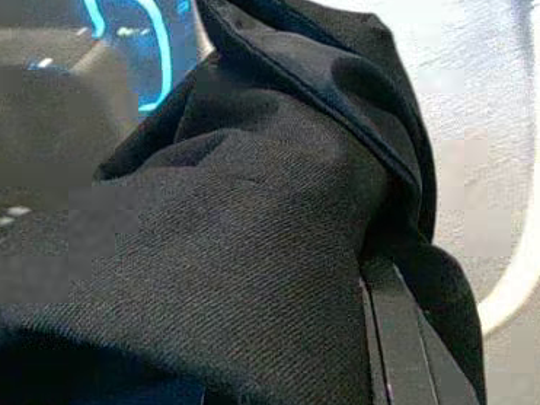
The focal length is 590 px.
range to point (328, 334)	69 millimetres.
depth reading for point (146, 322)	65 millimetres.
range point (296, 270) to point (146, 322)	19 millimetres.
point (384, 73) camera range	120 millimetres.
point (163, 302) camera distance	66 millimetres.
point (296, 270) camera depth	72 millimetres.
